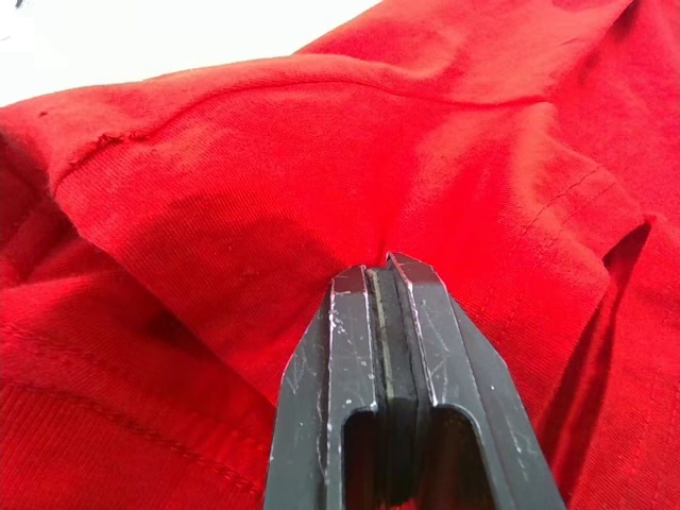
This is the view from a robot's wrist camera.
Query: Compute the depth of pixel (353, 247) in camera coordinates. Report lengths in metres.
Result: about 0.097 metres
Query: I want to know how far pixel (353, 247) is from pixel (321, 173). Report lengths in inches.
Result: about 0.7 inches
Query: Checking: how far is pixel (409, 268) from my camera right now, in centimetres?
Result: about 8.0 centimetres
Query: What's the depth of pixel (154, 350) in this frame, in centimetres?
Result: about 8.2 centimetres
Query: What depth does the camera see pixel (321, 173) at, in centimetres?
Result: about 9.6 centimetres
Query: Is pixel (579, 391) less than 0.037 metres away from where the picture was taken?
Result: no
